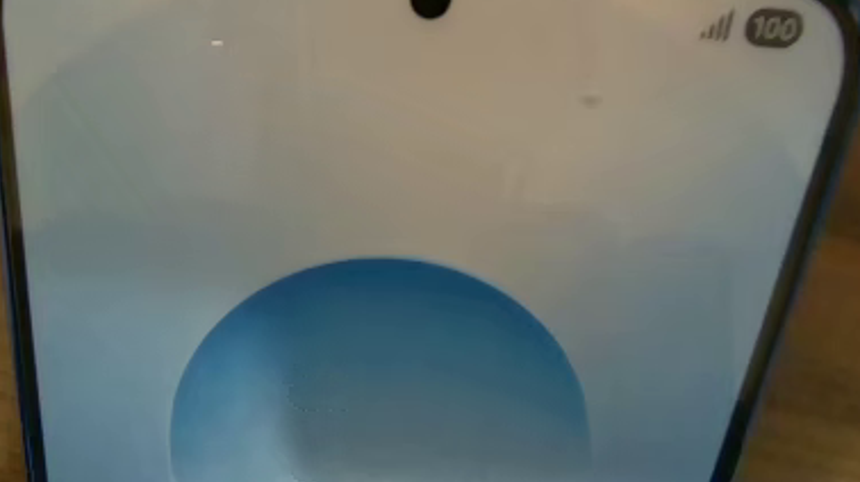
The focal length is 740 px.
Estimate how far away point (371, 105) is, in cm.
6.4
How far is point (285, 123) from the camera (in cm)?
6.4
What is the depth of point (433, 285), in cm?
7.0
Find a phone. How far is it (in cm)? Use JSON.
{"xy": [417, 167], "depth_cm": 6.6}
